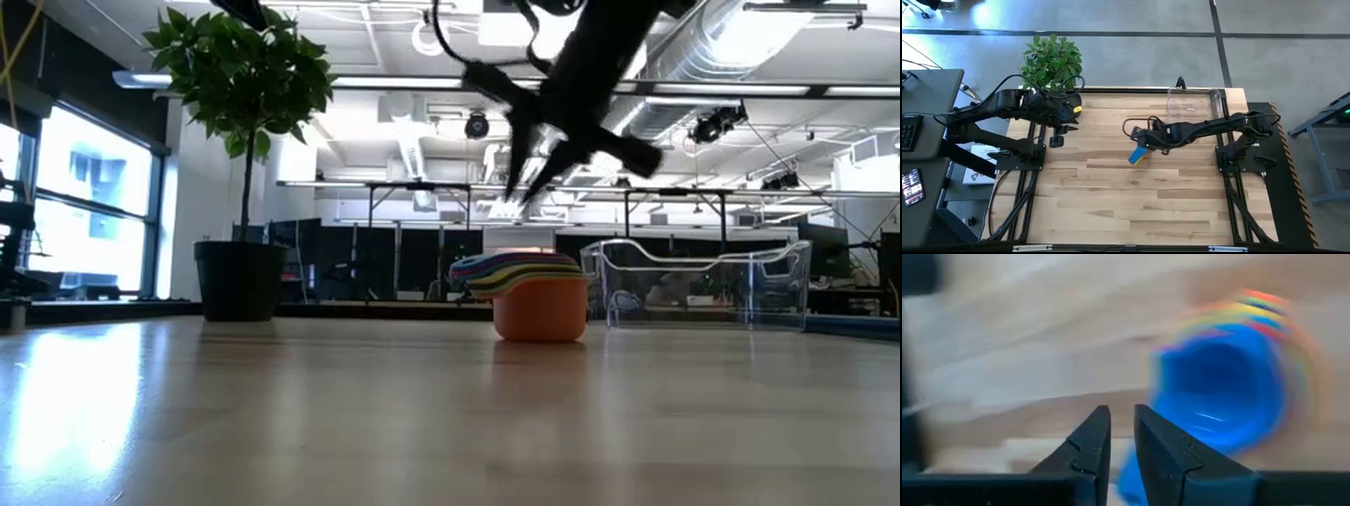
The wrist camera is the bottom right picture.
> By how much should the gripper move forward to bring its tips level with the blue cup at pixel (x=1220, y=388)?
Something like 3.4 centimeters.
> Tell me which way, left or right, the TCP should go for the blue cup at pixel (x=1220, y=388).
Right, that's it.
